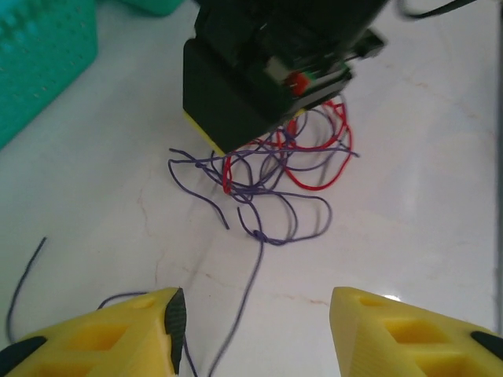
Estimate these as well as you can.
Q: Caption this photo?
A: A robot gripper hovers near a messy pile of cords on a pale surface.
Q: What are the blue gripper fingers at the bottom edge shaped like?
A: They're yellow, not blue, and blocky with hollows
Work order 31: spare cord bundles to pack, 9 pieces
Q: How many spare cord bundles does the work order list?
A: The work order lists 9 pieces.
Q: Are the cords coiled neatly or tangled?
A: Loosely tangled
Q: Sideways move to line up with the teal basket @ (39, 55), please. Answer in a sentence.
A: Lining my fingers up with the teal basket @ (39, 55) takes a sideways move of 15.1 centimeters left.
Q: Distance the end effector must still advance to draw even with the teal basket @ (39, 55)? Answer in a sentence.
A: Counting only the direction the gripper points, the teal basket @ (39, 55) is ahead of the jaw tips by 16.3 centimeters.
